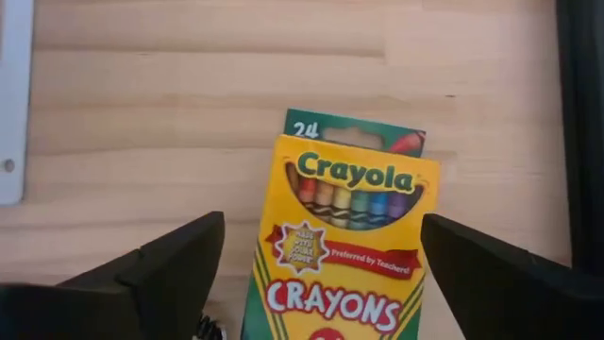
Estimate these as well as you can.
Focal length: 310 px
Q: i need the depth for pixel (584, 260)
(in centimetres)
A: 14.7 centimetres.
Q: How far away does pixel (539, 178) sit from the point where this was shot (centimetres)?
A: 15.4 centimetres.
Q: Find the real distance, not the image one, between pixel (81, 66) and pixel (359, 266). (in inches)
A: 6.8 inches.
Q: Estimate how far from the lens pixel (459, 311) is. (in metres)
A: 0.086 metres.
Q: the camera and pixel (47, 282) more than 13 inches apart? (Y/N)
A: N.
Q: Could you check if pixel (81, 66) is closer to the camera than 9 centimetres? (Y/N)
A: N.
